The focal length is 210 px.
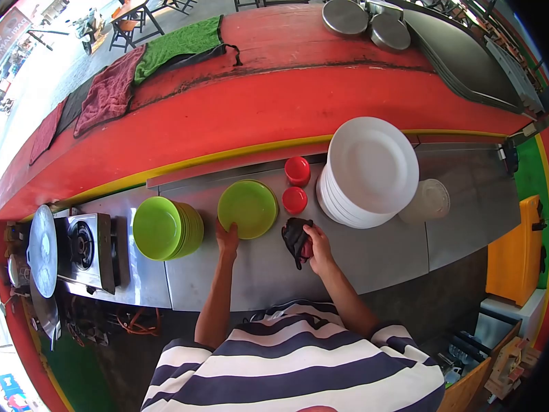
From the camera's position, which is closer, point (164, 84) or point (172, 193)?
point (164, 84)

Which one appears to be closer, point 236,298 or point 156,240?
point 156,240

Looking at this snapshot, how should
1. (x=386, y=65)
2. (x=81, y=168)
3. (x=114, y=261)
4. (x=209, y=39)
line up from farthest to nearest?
(x=114, y=261)
(x=81, y=168)
(x=209, y=39)
(x=386, y=65)

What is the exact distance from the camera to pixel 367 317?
388mm

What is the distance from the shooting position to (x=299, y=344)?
12.49 inches

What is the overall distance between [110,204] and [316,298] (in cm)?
96.6

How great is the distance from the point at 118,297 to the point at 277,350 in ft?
2.666

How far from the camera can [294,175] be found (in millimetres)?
595

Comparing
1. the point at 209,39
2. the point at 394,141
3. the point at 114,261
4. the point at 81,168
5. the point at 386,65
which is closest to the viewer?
the point at 386,65

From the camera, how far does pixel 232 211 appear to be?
62.8 cm

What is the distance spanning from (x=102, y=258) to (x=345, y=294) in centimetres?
90.0

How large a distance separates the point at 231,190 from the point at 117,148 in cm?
35.7

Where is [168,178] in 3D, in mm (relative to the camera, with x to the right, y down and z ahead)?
(-369, -99, 665)

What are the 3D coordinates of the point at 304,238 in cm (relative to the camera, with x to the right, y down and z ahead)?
(7.7, 8.4, 53.8)

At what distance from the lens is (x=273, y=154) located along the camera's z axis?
2.241 feet

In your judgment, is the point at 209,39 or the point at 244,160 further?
the point at 244,160

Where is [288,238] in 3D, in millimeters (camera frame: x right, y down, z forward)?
(37, 84, 541)

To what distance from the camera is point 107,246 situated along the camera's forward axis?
0.669 metres

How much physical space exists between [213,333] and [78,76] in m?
5.745

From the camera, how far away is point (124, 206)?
0.765 m

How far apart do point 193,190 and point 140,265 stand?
0.381 meters

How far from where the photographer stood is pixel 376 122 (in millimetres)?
428

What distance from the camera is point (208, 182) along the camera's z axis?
737 mm
